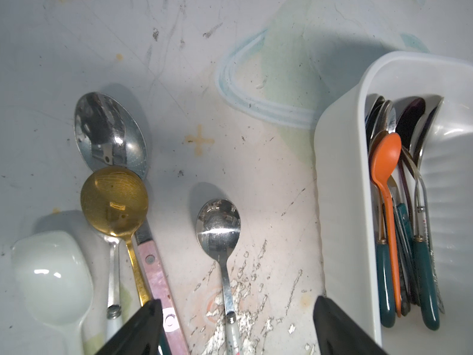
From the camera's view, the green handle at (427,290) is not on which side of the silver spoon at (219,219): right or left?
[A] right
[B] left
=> [B] left
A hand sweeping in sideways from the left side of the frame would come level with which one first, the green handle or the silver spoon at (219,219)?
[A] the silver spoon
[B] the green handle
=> [A] the silver spoon
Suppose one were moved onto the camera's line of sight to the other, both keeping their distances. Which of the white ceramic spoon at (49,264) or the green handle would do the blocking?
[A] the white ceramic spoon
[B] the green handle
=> [A] the white ceramic spoon
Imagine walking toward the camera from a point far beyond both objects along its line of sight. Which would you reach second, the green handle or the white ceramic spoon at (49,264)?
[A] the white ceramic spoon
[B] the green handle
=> [A] the white ceramic spoon
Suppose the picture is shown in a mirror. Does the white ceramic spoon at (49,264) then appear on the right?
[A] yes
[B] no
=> [A] yes
